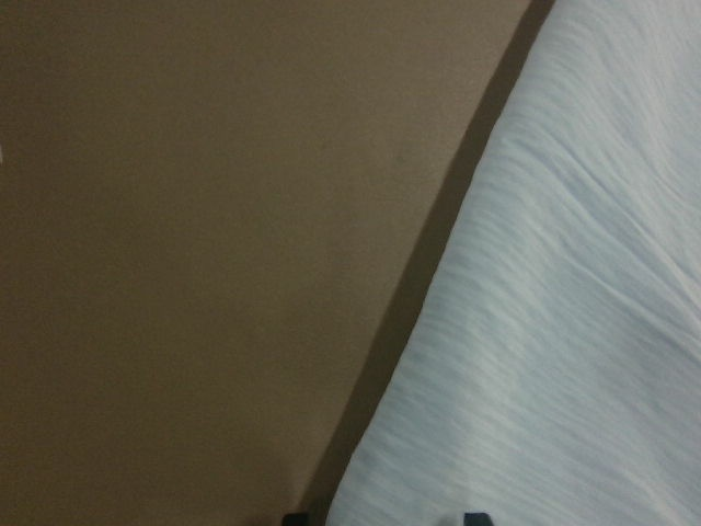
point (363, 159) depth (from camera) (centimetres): 16.8
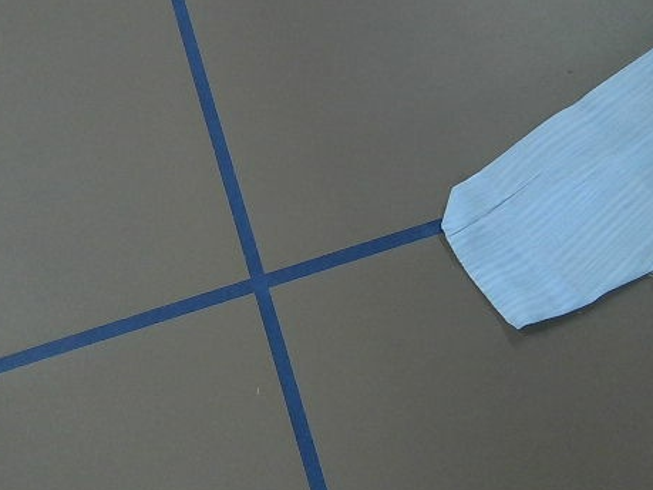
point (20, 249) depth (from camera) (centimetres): 46.2
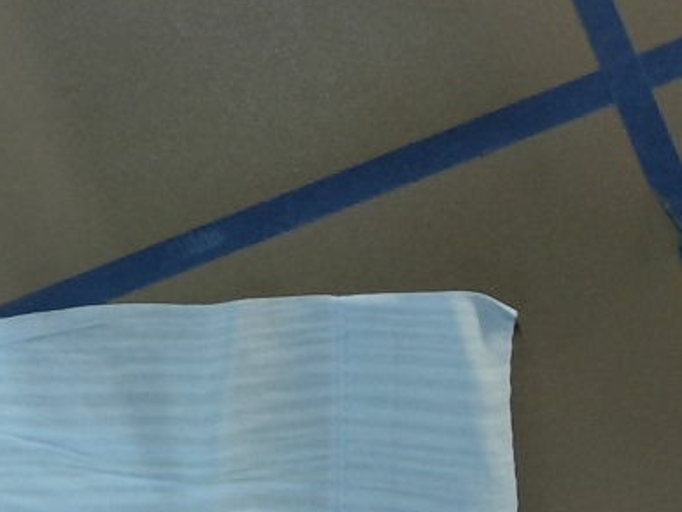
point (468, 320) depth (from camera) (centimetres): 21.1
